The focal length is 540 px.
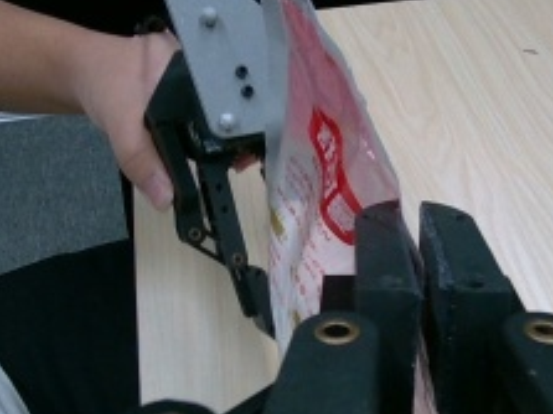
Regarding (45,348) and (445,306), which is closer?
(445,306)

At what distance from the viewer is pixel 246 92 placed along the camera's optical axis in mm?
199

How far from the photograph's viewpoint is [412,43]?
51.6 centimetres

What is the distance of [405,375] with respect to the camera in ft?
0.253

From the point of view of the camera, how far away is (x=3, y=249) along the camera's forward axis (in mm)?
1153

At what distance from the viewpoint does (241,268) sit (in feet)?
0.845

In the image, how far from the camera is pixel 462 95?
468 millimetres

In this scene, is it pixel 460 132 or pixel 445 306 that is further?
pixel 460 132

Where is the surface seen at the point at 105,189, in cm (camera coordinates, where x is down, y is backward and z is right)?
(-3.7, -122.6, -35.8)

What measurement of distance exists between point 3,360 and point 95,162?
2.953 ft

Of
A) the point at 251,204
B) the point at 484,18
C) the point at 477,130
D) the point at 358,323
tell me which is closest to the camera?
the point at 358,323

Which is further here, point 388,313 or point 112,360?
point 112,360

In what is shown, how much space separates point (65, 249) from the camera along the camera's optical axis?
1.140 metres

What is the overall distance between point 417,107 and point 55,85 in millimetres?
284

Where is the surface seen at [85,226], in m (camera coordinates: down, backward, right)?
(0.041, -1.170, -0.381)

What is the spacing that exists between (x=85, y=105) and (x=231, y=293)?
14.5 centimetres

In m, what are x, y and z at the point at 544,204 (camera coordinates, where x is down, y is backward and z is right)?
(-0.002, -0.387, 0.205)

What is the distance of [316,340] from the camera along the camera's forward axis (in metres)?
0.069

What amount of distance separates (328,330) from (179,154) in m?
0.189

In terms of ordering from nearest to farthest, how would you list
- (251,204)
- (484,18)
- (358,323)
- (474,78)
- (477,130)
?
(358,323)
(251,204)
(477,130)
(474,78)
(484,18)

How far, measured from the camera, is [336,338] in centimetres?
7.0

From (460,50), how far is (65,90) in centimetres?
36.1

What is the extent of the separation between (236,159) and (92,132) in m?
1.146
